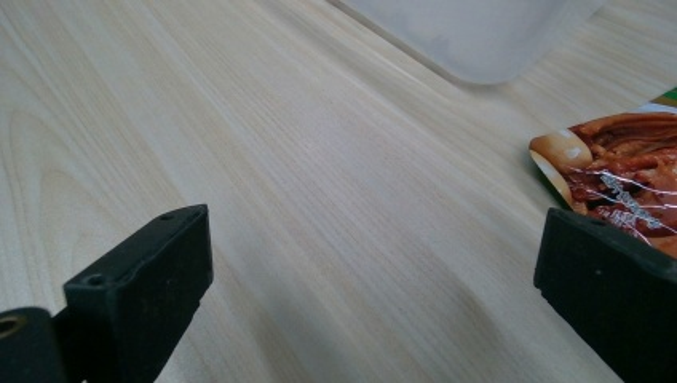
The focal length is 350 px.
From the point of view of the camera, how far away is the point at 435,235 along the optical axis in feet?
0.420

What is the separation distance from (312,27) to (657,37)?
18.7 centimetres

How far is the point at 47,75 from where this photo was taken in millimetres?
173

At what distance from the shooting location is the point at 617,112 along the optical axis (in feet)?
0.524

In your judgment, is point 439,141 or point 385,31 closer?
point 439,141

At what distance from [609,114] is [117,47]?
24.8 cm

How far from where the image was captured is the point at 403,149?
0.148m

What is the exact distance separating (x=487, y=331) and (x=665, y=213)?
78mm

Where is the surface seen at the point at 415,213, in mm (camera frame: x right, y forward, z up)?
(30, 133, -8)

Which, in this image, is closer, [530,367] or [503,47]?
[530,367]

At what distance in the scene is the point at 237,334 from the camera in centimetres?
11.0

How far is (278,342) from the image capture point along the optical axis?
109 millimetres

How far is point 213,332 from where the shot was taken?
0.363 feet

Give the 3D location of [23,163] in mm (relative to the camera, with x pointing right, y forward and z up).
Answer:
(-132, 145, 12)

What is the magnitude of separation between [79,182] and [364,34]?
0.152m

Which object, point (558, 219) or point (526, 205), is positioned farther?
point (526, 205)

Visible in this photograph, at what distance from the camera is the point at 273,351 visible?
108 millimetres

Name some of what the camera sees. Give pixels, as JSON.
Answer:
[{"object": "clear plastic container", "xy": [479, 31]}]
